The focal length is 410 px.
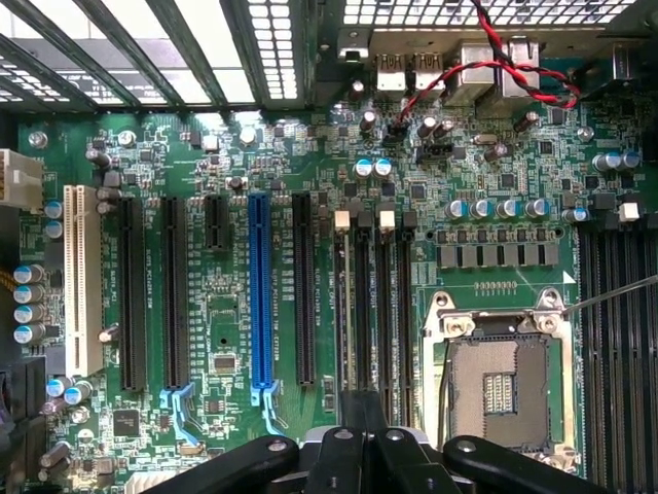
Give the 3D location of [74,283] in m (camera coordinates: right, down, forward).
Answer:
(-0.114, 0.014, 0.180)

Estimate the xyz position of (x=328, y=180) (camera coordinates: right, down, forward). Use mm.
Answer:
(0, -35, 200)

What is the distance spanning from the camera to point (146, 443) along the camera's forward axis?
0.636 feet

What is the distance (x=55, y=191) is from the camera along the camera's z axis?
0.634 ft

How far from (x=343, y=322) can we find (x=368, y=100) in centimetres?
11.0

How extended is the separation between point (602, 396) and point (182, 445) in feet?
0.693

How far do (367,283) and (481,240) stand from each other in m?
0.061

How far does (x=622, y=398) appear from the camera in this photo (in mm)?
203

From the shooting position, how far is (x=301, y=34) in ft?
0.438

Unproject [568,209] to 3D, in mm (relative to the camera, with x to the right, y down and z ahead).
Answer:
(122, -22, 204)

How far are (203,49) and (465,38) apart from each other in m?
0.109

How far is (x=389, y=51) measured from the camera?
18.1 cm

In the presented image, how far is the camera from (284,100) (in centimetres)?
19.0

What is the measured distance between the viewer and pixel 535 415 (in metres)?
0.201

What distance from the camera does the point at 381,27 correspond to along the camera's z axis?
6.51 inches

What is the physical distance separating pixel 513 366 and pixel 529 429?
3.2 cm

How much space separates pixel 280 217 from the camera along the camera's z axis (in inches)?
7.82

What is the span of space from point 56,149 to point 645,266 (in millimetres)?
298
